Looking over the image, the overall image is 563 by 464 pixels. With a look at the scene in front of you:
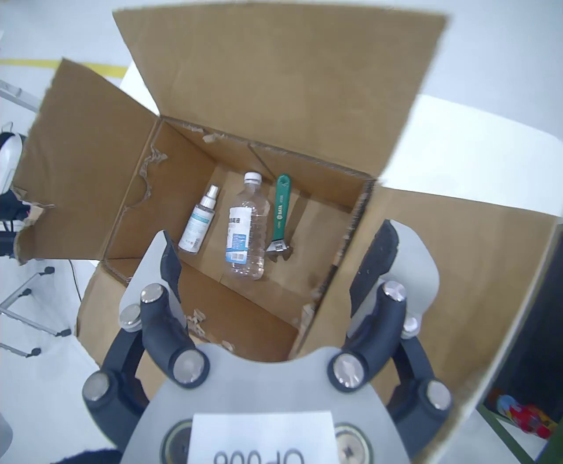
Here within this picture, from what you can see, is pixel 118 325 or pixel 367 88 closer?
pixel 367 88

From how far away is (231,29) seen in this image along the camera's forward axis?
0.156 m

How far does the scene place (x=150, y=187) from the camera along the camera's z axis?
326mm

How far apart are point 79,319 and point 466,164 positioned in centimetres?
62.4

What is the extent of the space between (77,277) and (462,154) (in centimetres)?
201.0

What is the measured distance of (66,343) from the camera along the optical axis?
54.88 inches

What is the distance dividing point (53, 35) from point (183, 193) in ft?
11.240

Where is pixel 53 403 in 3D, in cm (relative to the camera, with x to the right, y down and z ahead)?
(-160.5, 130.6, 140.0)

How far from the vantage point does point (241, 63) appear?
17.4 cm

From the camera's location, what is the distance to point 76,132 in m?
0.228

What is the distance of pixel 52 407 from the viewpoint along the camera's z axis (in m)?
1.399

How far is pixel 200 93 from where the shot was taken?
0.225 m

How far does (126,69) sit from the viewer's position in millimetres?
1497

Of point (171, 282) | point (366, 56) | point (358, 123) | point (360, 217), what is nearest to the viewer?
point (171, 282)

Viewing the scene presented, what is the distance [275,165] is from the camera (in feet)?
0.933

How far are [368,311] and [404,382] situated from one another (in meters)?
0.028

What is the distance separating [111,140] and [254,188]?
212mm

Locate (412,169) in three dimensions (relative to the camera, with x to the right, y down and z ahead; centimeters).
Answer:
(22.8, -9.2, 32.7)

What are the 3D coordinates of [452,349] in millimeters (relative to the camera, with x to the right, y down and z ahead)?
(120, 80, 129)

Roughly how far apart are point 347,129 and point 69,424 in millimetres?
2406

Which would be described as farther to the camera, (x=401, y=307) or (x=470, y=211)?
(x=470, y=211)

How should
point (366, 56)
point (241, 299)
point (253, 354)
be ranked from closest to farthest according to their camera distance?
point (366, 56), point (253, 354), point (241, 299)

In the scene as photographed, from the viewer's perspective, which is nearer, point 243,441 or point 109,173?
point 243,441
